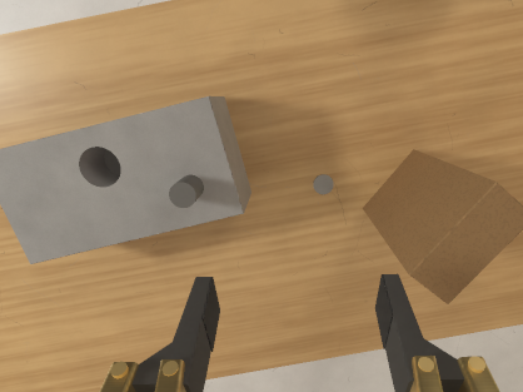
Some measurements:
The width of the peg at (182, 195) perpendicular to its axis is 18 millimetres.
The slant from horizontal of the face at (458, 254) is 0 degrees.
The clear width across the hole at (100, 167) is 29 millimetres.
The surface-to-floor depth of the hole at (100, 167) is 38 millimetres.
